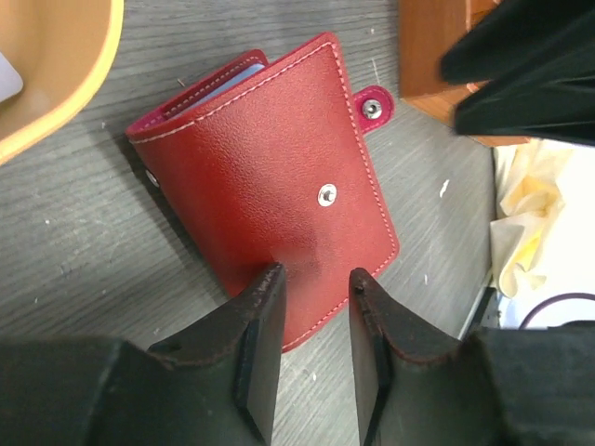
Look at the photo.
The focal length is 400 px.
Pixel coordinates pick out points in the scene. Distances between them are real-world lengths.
**Question:** From the spot at pixel (x=409, y=19), how far is the spot at pixel (x=178, y=268)?
**Answer:** Around 0.240 m

**Question:** Which sits closer to the camera, the spot at pixel (x=409, y=59) or the spot at pixel (x=102, y=188), in this frame?
**Answer:** The spot at pixel (x=102, y=188)

**Question:** Who is nearer to the camera, the spot at pixel (x=290, y=83) or the spot at pixel (x=409, y=19)?
**Answer:** The spot at pixel (x=290, y=83)

**Question:** i need the depth for the spot at pixel (x=178, y=268)
**Answer:** Around 0.144 m

**Question:** Less than 0.2 m between the lens and the spot at pixel (x=136, y=230)? Reply YES or NO.
**Answer:** YES

**Question:** What's the depth to the spot at pixel (x=450, y=275)?
**Answer:** Around 0.377 m

**Question:** Can you measure the spot at pixel (x=409, y=59) to the spot at pixel (x=102, y=188)?
**Answer:** Around 0.233 m

